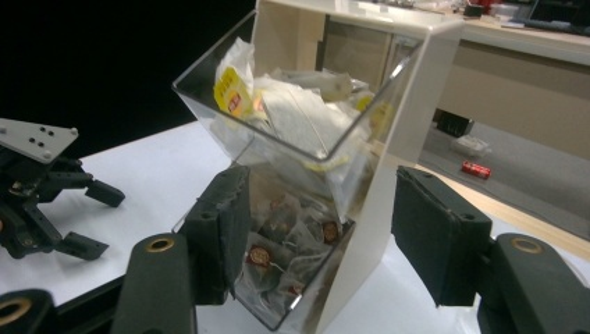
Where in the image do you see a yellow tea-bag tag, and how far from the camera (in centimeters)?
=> (233, 93), 18.6 cm
